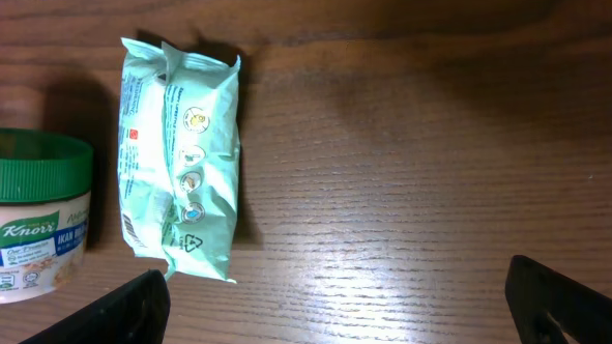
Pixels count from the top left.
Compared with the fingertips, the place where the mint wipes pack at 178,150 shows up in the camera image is higher.
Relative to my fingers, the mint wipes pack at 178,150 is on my left.
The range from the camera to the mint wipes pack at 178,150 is 16.9 cm.
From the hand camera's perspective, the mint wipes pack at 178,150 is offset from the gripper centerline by 0.9 cm up.
